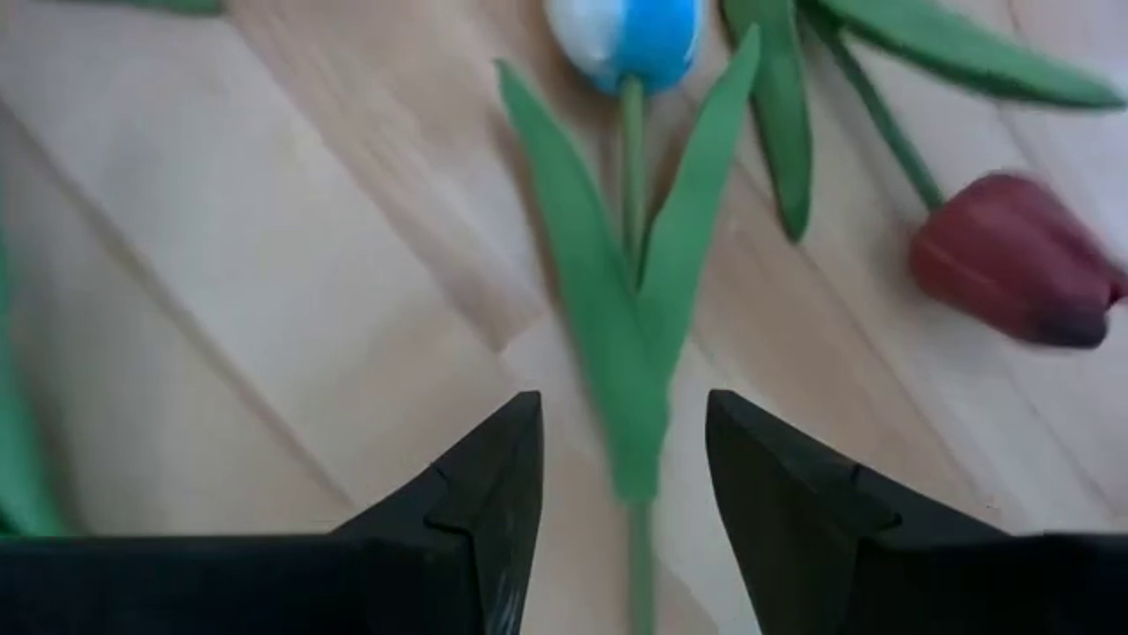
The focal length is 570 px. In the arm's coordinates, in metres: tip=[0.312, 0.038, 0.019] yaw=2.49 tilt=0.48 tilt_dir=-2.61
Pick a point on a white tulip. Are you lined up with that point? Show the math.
White tulip: pixel (623, 36)
Spot straight below the gripper: (604, 407)
Error right in the image ≈ 0.000 m
Error up in the image ≈ 0.076 m
Image right, in the arm's axes = (cos(yaw), sin(yaw)) = (cos(2.49), sin(2.49)) = (-0.795, 0.606)
Image up, in the arm's axes = (-sin(yaw), cos(yaw)) = (-0.606, -0.795)
Move = error right · image right + error up · image up = 0.000 · (-0.795, 0.606) + 0.076 · (-0.606, -0.795) = (-0.046, -0.060) m
Goal = tip + move = (0.312, 0.038) + (-0.046, -0.060) = (0.266, -0.022) m
Length of the move = √((-0.046)² + (-0.060)²) = 0.076 m
Lined up (within 0.02 m)? 0.076 ≥ 0.02, so no
